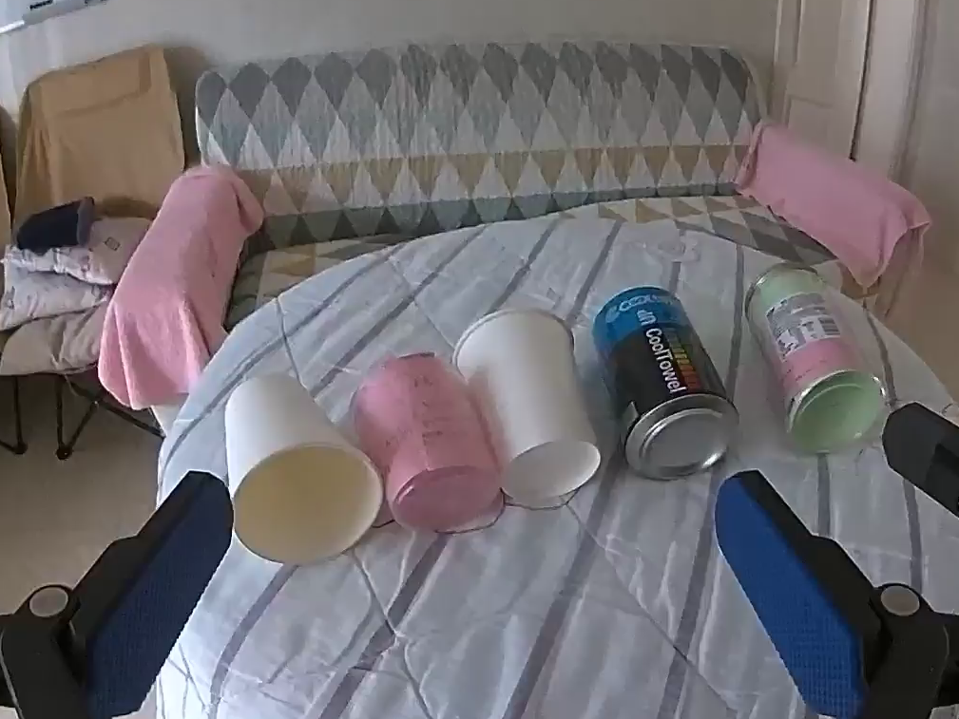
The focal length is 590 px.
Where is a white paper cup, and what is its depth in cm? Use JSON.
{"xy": [517, 365], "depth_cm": 29.5}
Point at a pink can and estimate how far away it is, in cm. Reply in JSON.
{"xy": [416, 417], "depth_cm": 26.5}
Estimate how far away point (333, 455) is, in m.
0.24
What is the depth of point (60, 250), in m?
1.05
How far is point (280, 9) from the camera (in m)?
1.28
